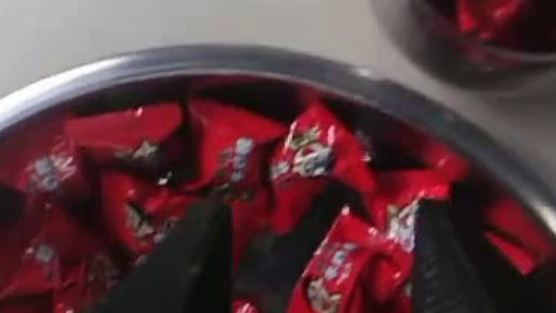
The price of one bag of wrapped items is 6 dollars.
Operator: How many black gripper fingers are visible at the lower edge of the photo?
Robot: Two
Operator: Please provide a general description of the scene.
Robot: A large, round metal container holds many small items in shiny red wrappers with pale printed markings. Part of another container with something red inside appears at the upper right, and both rest on a light grey surface. The image is somewhat blurry, and dark gripper parts extend into the lower portion of the view.
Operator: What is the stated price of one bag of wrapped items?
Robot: The stated price of one bag is 6 dollars.
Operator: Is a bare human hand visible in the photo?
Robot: No, it is not.
Operator: What movement along the gripper's own three axes takes its tips to the spot near x=450, y=48?
Robot: 0.029 meters to the right, then 0.015 meters up, then 0.056 meters forward.
